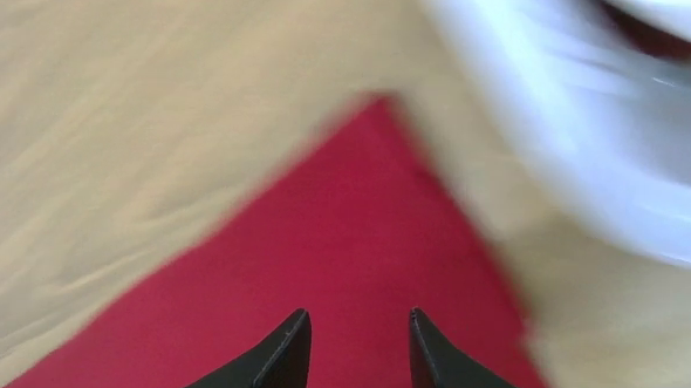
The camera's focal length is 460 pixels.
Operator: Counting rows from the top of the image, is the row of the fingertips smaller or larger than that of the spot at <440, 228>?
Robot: larger
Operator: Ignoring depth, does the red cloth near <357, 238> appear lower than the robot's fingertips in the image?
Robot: no
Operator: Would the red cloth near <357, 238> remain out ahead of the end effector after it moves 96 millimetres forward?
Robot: no
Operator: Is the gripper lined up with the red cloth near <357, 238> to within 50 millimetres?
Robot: yes
